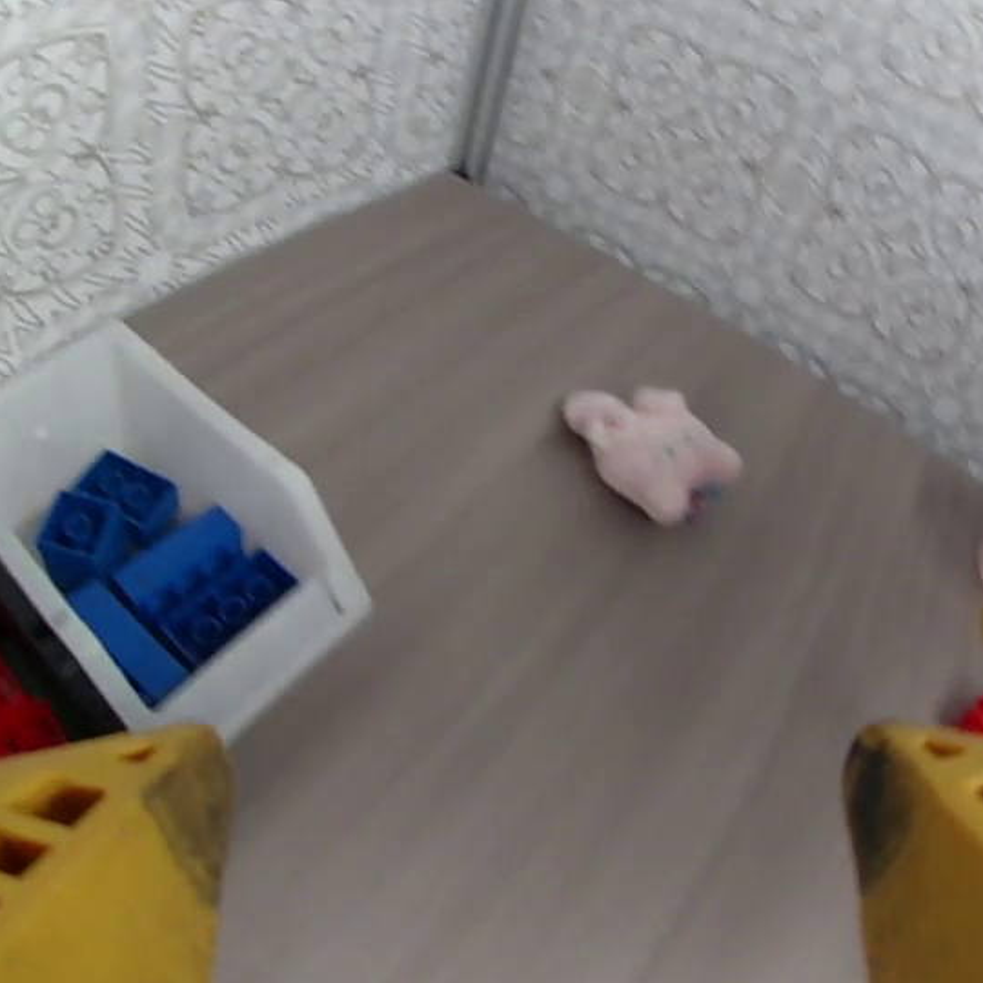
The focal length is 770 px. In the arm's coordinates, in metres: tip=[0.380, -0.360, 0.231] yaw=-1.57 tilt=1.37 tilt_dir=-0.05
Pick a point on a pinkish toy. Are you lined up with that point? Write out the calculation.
Pinkish toy: pixel (658, 454)
Where the gripper would land, going straight down: (404, 968)
Gap right in the picture ≈ 0.112 m
Gap up in the picture ≈ 0.264 m
Picture right, in the arm's axes = (cos(yaw), sin(yaw)) = (cos(-1.57), sin(-1.57)) = (0.001, -1.000)
Picture up, in the arm's axes = (-sin(yaw), cos(yaw)) = (1.000, 0.001)
Move = gap right × picture right + gap up × picture up = 0.112 × (0.001, -1.000) + 0.264 × (1.000, 0.001) = (0.264, -0.112) m
New position = tip + move = (0.380, -0.360) + (0.264, -0.112) = (0.644, -0.472) m
Length of the move = √(0.264² + (-0.112)²) = 0.287 m
Lined up (within 0.02 m)? 0.287 ≥ 0.02, so no
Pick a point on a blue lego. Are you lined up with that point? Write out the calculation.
Blue lego: pixel (197, 554)
Where the gripper would land, going straight down: (404, 968)
Gap right in the picture ≈ -0.107 m
Gap up in the picture ≈ 0.158 m
Picture right, in the arm's axes = (cos(yaw), sin(yaw)) = (cos(-1.57), sin(-1.57)) = (0.001, -1.000)
Picture up, in the arm's axes = (-sin(yaw), cos(yaw)) = (1.000, 0.001)
Move = gap right × picture right + gap up × picture up = -0.107 × (0.001, -1.000) + 0.158 × (1.000, 0.001) = (0.158, 0.107) m
New position = tip + move = (0.380, -0.360) + (0.158, 0.107) = (0.538, -0.253) m
Length of the move = √(0.158² + 0.107²) = 0.191 m
Lined up (within 0.02 m)? 0.191 ≥ 0.02, so no
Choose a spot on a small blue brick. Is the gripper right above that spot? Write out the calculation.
Small blue brick: pixel (86, 534)
Where the gripper would land, going straight down: (404, 968)
Gap right in the picture ≈ -0.158 m
Gap up in the picture ≈ 0.149 m
Picture right, in the arm's axes = (cos(yaw), sin(yaw)) = (cos(-1.57), sin(-1.57)) = (0.001, -1.000)
Picture up, in the arm's axes = (-sin(yaw), cos(yaw)) = (1.000, 0.001)
Move = gap right × picture right + gap up × picture up = -0.158 × (0.001, -1.000) + 0.149 × (1.000, 0.001) = (0.149, 0.158) m
New position = tip + move = (0.380, -0.360) + (0.149, 0.158) = (0.529, -0.202) m
Length of the move = √(0.149² + 0.158²) = 0.217 m
Lined up (within 0.02 m)? 0.217 ≥ 0.02, so no
